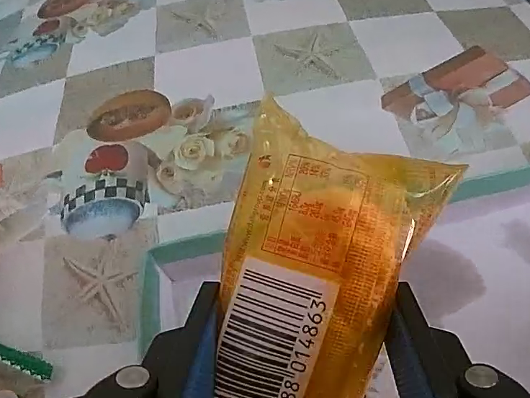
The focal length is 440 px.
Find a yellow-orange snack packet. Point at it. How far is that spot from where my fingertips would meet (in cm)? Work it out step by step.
Where the fingertips would meet: pixel (300, 295), depth ≈ 13.1 cm
Yellow-orange snack packet: pixel (325, 226), depth ≈ 10.4 cm
Ahead = object depth - fingertip depth = 10.4 - 13.1 = -2.7 cm
Right of the fingertips ≈ 0.6 cm
Down from the fingertips ≈ -2.4 cm
Distance = sqrt(ahead^2 + right^2 + down^2) = sqrt((-2.7)^2 + 0.6^2 + (-2.4)^2) = 3.7 cm
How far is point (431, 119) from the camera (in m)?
0.240
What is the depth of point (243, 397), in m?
0.097
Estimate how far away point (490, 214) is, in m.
0.203
